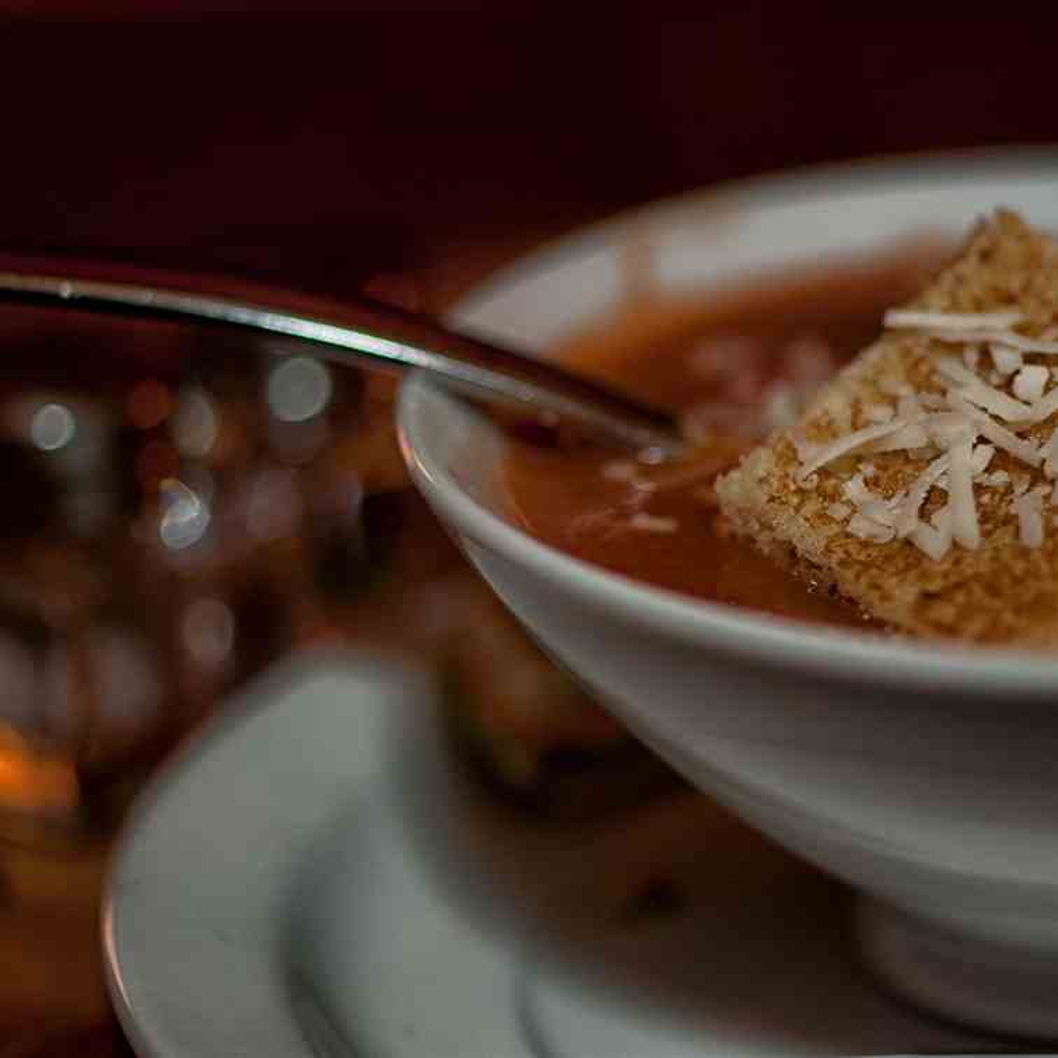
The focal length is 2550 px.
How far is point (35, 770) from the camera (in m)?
0.45
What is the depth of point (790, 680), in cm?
29.8
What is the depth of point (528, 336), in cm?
42.9
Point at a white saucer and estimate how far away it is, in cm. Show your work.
Pixel: (461, 907)
Edge pixels: (118, 851), (985, 1047)
Span in pixels = √((985 − 118)² + (1047 − 851)²) = 889 px
Physical span ≈ 13.5 cm
Depth = focal length × physical span / span in pixels = 2550 × 13.5 / 889 = 38.7 cm
